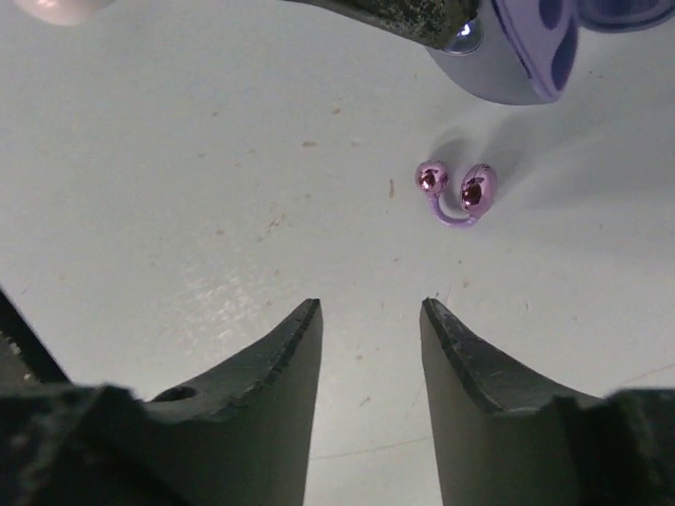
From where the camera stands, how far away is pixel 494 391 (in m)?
0.07

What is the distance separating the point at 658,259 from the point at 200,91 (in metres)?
0.19

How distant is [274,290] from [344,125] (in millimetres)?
84

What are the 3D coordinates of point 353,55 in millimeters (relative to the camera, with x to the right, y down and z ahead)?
(6, -71, 164)

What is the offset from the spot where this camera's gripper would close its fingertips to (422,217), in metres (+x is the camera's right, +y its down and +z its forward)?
(0.023, -0.032, 0.030)

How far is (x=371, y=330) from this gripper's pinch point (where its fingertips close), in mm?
61

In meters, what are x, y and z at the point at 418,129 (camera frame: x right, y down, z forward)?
(0.030, -0.046, 0.166)

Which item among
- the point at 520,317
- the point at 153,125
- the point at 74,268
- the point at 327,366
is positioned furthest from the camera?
the point at 74,268

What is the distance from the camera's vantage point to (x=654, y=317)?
16.3cm

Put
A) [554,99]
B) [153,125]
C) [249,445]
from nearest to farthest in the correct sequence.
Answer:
[249,445] → [554,99] → [153,125]

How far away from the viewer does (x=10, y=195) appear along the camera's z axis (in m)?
0.25

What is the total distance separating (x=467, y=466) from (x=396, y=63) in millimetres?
134

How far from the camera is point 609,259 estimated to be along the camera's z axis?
0.16 meters

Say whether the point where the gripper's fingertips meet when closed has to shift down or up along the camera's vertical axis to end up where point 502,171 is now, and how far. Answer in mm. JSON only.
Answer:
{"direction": "up", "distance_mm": 48}

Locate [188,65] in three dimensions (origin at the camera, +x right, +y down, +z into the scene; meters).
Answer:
(-0.059, -0.075, 0.186)

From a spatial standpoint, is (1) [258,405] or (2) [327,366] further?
(2) [327,366]

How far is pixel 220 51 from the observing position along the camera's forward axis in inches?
7.07

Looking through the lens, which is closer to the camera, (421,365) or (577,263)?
(577,263)

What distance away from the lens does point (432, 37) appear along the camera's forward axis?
0.09 m

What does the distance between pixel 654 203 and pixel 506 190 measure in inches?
1.98

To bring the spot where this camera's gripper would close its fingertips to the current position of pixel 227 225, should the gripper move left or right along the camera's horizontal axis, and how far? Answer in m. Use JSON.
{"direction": "left", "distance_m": 0.061}

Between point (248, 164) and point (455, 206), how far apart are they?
8.8 centimetres

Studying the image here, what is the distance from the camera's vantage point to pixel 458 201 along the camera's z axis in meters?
0.17

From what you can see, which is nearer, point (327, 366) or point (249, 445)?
point (249, 445)

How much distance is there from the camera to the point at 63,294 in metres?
0.26

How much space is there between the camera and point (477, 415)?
0.07 m

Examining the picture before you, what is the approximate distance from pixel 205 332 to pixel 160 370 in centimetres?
4.6
